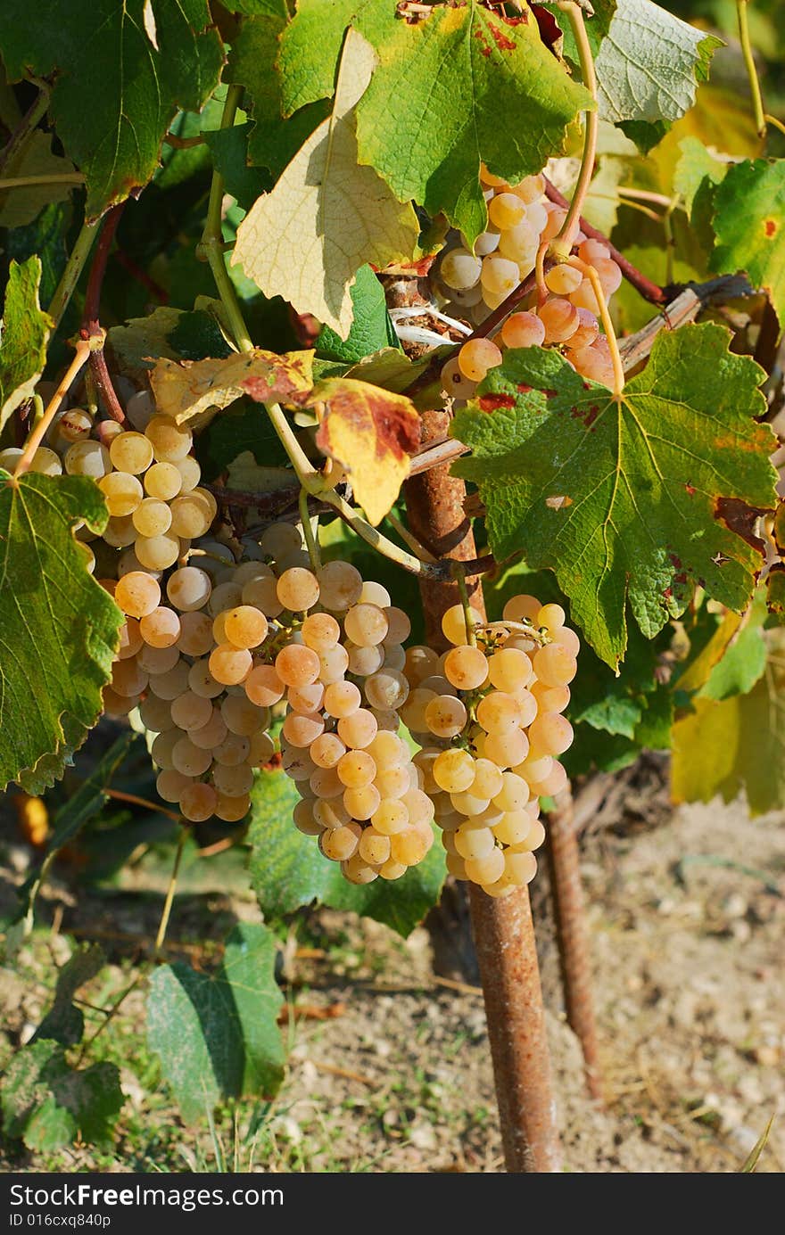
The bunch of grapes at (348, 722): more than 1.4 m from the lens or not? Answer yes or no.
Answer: No.
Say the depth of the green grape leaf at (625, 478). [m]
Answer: It's roughly 0.78 m from the lens.
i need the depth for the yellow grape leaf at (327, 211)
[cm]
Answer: The yellow grape leaf at (327, 211) sits about 76 cm away.
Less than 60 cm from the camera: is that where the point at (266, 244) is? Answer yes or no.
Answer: No.
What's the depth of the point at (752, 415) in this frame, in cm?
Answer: It's about 75 cm away.
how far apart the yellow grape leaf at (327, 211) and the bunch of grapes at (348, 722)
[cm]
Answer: My estimate is 22 cm.
